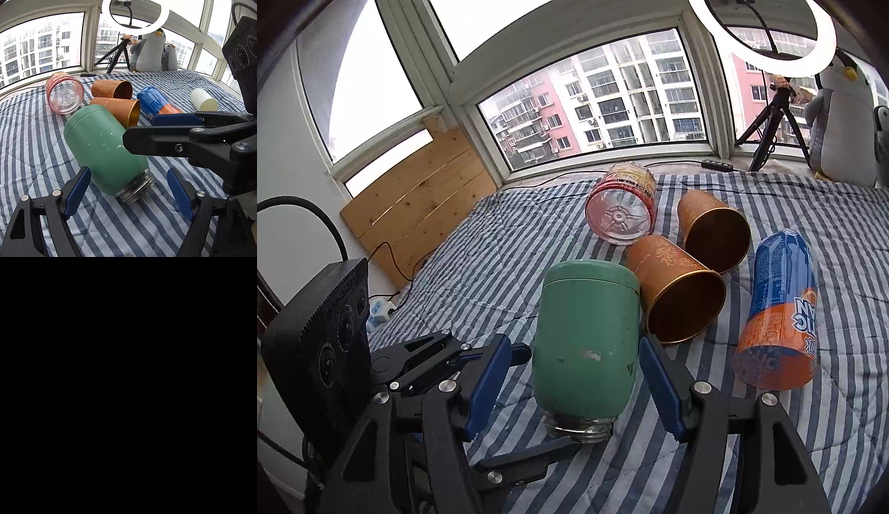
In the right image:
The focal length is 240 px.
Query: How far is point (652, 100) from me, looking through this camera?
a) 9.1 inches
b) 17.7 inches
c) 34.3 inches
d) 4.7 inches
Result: b
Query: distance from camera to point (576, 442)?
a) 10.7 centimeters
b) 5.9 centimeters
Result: a
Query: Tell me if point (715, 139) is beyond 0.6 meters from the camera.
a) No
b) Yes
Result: a
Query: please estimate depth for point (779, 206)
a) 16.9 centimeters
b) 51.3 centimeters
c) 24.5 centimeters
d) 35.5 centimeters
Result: c
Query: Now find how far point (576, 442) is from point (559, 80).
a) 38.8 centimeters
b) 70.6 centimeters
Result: b
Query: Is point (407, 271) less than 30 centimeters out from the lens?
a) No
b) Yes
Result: a
